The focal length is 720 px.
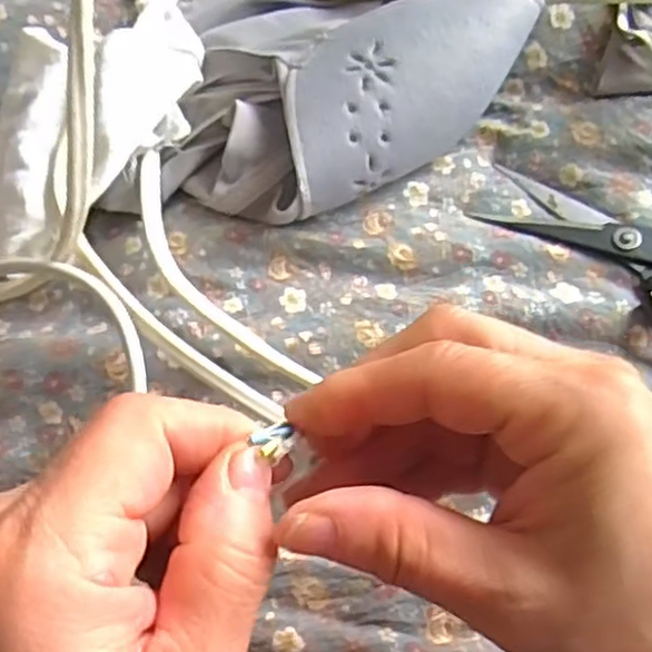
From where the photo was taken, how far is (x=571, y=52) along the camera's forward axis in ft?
1.181

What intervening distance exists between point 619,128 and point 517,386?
0.741 feet

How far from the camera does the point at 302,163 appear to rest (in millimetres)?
318

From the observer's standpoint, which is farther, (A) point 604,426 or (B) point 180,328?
(B) point 180,328

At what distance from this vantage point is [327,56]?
1.102ft

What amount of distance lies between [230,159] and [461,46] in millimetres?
111

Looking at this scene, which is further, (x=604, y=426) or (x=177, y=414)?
(x=177, y=414)

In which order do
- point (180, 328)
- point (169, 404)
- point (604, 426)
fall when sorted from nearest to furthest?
1. point (604, 426)
2. point (169, 404)
3. point (180, 328)

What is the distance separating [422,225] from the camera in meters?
0.327

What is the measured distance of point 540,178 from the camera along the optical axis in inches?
13.45

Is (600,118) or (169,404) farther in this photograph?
(600,118)

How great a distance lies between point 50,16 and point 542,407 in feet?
1.118

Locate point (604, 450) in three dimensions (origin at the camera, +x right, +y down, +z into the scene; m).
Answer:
(0.061, 0.027, 0.146)

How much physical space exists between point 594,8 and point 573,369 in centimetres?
27.2

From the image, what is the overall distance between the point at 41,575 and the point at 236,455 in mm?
48

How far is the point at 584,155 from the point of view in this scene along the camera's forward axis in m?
0.334

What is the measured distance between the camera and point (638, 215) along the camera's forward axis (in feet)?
1.053

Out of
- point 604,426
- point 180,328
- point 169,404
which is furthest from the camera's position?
point 180,328

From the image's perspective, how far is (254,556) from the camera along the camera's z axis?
0.164m

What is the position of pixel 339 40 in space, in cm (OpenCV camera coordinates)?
(1.0, -12.0, 33.8)

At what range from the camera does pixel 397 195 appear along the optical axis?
1.110 ft

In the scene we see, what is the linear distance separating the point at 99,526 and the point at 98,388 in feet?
0.553

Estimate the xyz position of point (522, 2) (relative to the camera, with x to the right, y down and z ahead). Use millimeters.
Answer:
(91, -142, 338)
